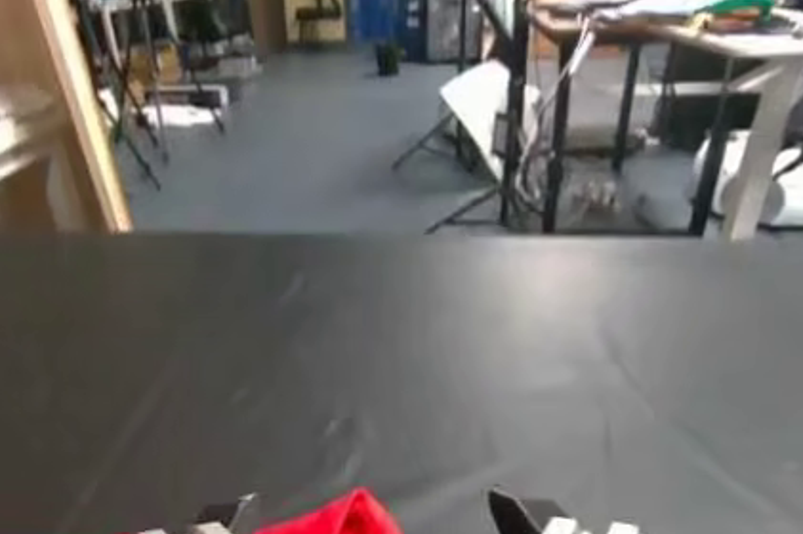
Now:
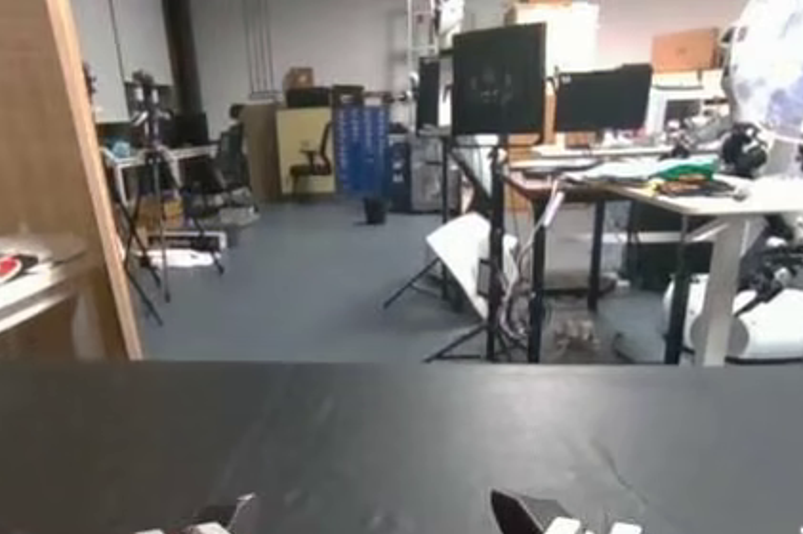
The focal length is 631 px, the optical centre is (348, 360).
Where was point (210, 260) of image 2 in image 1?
[210, 117]
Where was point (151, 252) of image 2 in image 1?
[146, 109]
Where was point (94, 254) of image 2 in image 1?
[62, 109]
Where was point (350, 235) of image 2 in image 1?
[359, 88]
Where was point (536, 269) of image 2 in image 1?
[558, 126]
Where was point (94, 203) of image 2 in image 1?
[51, 48]
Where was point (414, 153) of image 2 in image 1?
out of view
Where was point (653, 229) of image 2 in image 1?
[691, 79]
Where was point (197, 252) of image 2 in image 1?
[196, 109]
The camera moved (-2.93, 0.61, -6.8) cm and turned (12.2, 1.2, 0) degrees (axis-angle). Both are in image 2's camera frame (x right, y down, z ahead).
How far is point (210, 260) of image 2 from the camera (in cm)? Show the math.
In image 1: (210, 117)
Lens distortion: small
Corrected for the turn = (210, 117) rotated by (-12.2, -1.2, 0) degrees = (204, 261)
Parallax in x = 204 − 210 = -6 px, too small to triangulate
Depth by eye ≈ 460.3 cm
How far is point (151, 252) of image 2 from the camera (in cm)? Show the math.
In image 1: (146, 109)
Lens distortion: small
Corrected for the turn = (146, 109) rotated by (-12.2, -1.2, 0) degrees = (144, 253)
Parallax in x = 144 − 151 = -7 px, too small to triangulate
Depth by eye ≈ 463.2 cm
